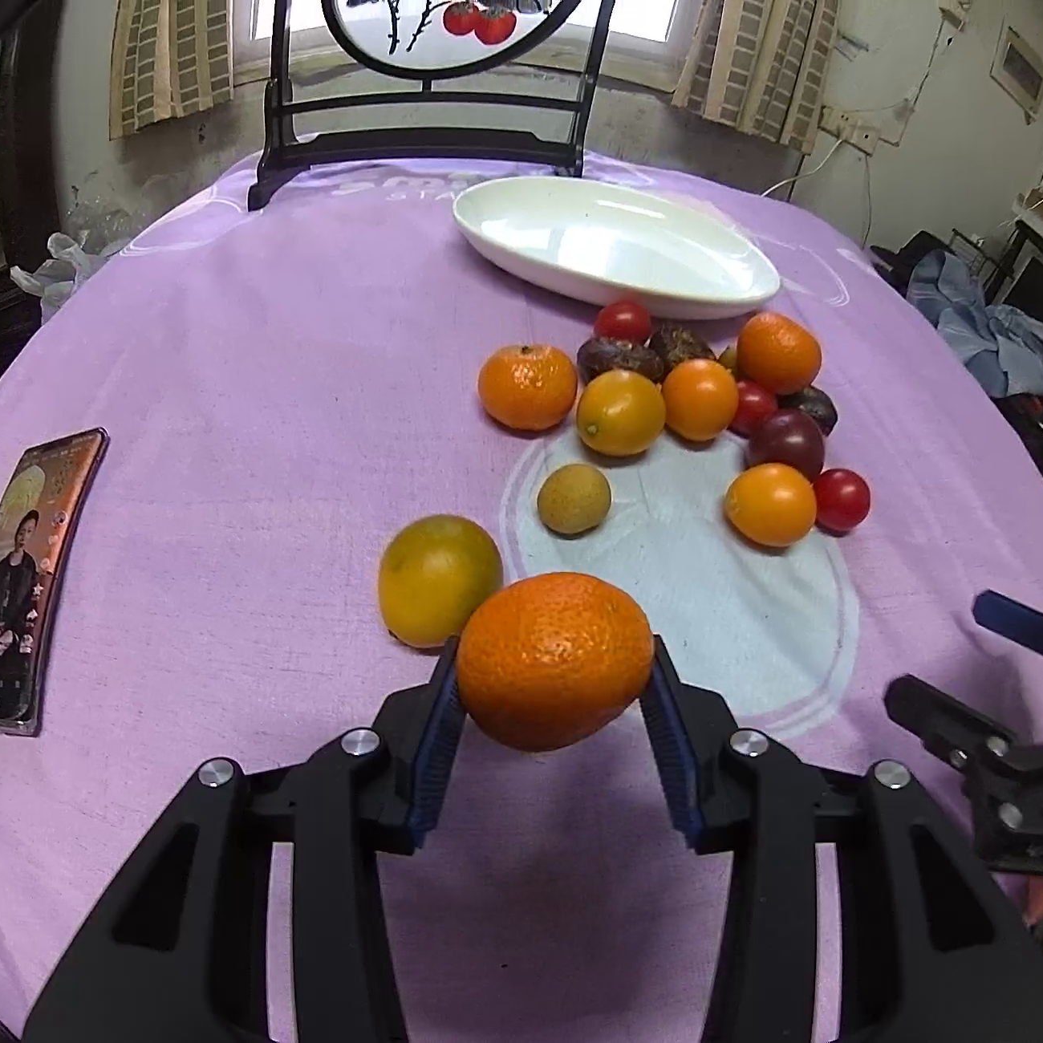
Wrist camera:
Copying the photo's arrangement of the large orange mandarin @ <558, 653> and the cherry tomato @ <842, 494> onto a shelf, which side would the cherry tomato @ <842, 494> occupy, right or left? right
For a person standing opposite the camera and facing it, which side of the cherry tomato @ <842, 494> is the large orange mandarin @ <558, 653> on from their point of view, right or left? right
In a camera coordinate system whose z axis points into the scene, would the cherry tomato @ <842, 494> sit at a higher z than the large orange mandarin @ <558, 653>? yes
